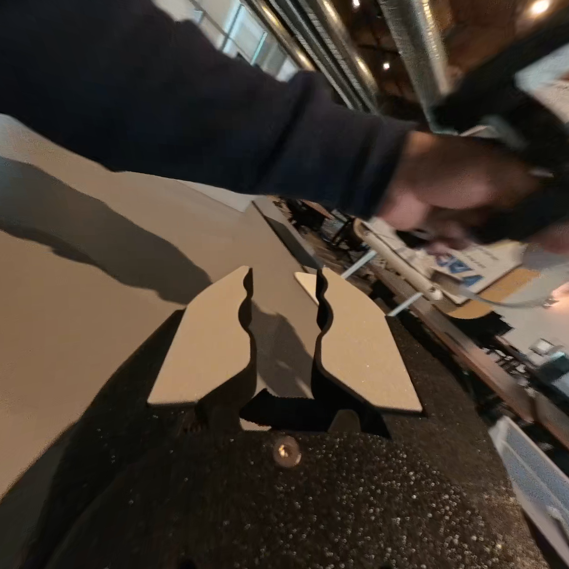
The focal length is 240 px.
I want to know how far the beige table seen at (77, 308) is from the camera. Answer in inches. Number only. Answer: 7.8
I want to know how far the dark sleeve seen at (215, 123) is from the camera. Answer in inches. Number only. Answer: 6.6
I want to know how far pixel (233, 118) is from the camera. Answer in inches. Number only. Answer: 6.6
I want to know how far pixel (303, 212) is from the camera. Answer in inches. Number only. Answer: 111.0
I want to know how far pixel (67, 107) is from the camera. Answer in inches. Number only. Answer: 6.1
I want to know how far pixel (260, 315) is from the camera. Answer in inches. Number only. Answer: 13.6
